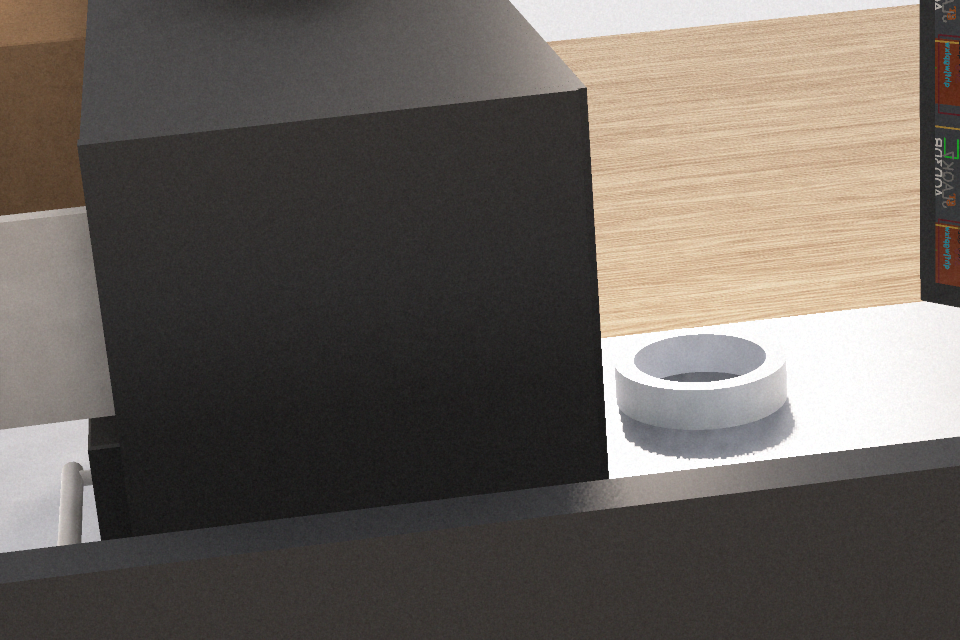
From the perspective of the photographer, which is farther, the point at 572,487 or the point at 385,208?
the point at 385,208

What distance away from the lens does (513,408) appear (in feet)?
2.439

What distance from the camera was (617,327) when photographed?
144.56 inches

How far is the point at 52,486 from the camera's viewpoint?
119.4 centimetres

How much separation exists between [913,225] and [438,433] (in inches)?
135.31

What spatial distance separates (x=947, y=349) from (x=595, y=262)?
0.604 m

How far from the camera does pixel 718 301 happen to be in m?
3.756

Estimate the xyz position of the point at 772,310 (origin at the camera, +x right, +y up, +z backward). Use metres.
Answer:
(0.501, 0.016, -3.695)

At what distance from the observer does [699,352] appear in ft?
4.195

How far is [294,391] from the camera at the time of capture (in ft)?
2.390

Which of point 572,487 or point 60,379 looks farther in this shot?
point 60,379

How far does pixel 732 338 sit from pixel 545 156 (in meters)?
0.571

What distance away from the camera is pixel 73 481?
105.2cm

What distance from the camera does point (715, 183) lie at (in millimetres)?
4417

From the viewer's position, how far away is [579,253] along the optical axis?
2.390 feet

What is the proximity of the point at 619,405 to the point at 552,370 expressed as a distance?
50.1 centimetres

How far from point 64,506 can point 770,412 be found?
0.409 metres

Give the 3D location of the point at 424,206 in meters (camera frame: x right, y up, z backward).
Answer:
(-0.018, 0.038, -0.714)

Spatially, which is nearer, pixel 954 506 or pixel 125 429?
pixel 954 506

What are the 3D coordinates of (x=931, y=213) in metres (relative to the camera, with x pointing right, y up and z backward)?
(0.230, 0.054, -1.100)

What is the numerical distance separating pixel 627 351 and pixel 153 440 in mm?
566
